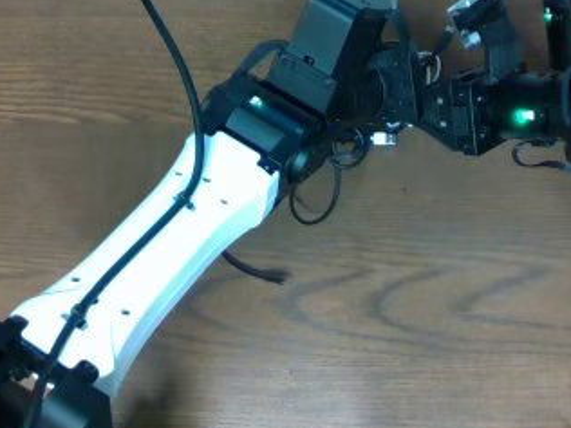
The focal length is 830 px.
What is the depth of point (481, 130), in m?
0.699
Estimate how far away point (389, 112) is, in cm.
68.8
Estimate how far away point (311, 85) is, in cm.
57.6
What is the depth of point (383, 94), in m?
0.666
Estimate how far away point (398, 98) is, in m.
0.680
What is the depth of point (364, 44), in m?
0.578
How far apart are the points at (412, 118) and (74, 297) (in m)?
0.332
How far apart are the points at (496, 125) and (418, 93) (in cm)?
8.3
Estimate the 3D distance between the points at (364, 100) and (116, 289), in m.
0.269
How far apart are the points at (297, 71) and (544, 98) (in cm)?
22.6
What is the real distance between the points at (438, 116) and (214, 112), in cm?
31.1
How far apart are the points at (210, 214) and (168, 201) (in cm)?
2.6
